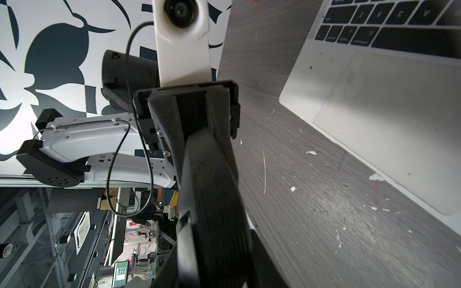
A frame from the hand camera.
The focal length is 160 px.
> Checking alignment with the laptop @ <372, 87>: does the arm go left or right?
right
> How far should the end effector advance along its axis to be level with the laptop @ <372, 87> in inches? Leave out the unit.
4.3
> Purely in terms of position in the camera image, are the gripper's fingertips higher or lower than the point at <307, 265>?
higher
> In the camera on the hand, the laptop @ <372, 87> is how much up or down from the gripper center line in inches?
up by 2.5
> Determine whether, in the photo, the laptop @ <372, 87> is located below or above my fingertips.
above
